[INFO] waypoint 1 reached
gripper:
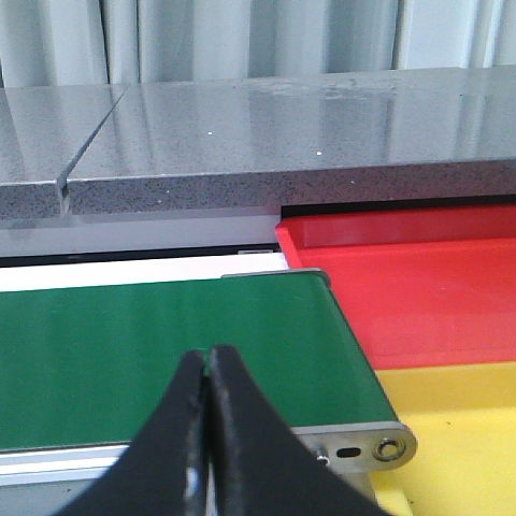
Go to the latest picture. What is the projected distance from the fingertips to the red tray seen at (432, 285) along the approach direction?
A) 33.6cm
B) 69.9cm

A) 33.6cm

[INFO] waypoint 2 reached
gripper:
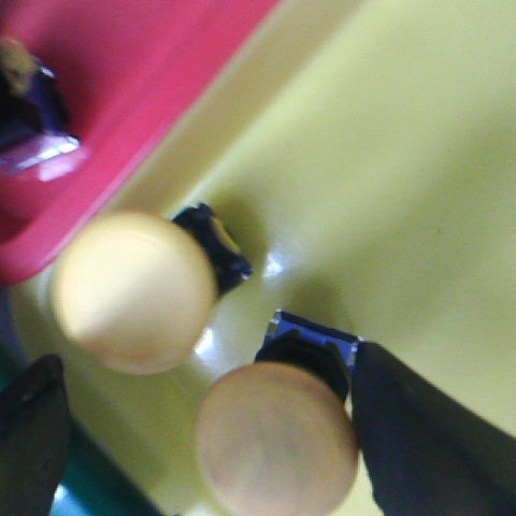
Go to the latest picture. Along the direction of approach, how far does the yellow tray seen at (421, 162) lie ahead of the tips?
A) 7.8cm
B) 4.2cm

A) 7.8cm

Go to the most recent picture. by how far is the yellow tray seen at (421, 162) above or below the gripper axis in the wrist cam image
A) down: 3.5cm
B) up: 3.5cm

B) up: 3.5cm

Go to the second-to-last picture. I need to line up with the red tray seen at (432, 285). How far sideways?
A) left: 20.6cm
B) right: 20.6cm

B) right: 20.6cm

